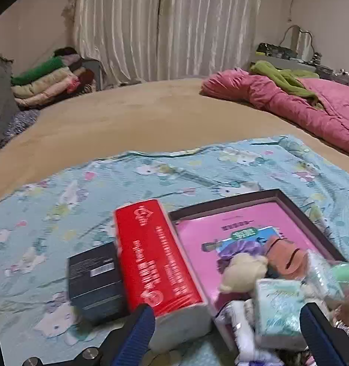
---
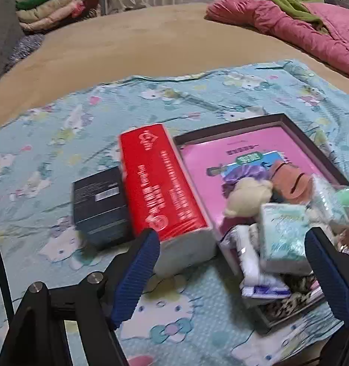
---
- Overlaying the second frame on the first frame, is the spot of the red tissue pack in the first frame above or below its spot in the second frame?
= below
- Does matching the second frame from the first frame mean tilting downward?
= yes
